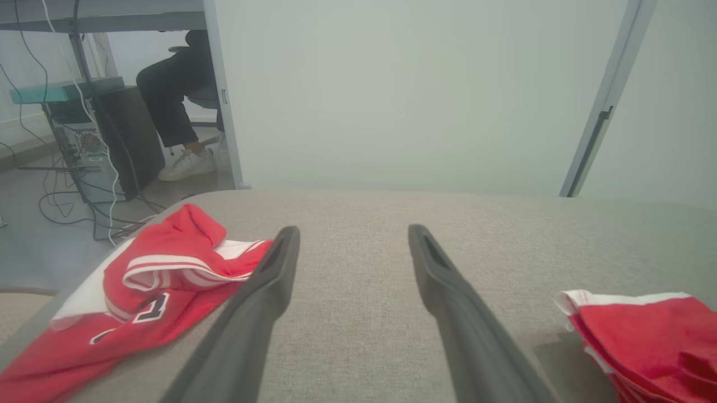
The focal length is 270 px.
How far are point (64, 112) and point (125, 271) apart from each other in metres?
1.33

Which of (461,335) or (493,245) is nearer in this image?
(461,335)

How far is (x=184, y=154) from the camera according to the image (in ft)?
5.07

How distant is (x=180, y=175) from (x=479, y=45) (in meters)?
1.57

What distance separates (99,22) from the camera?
96.9 cm

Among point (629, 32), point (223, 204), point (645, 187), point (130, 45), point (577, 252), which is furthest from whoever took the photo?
point (130, 45)

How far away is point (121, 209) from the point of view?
1171 millimetres

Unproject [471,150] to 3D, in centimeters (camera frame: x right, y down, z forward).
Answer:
(31.9, -18.0, 77.3)

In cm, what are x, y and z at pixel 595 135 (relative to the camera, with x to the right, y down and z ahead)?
(65.6, -22.1, 74.0)

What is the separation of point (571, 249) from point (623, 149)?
684 millimetres

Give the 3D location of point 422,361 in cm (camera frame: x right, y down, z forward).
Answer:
(4.9, 11.3, 21.1)

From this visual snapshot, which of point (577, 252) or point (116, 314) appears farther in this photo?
point (577, 252)

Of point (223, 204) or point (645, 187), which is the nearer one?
point (223, 204)

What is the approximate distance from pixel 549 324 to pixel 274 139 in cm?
74.3

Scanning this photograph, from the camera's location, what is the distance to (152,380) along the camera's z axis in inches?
7.75

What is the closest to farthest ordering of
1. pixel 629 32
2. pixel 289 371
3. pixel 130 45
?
pixel 289 371
pixel 629 32
pixel 130 45

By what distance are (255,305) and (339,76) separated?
0.72 meters

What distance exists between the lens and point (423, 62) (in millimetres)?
673

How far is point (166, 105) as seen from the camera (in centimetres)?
137.8

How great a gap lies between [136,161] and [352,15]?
1.26 meters

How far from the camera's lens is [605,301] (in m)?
0.19

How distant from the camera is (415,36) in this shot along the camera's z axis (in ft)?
2.12

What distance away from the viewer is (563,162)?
2.557 feet
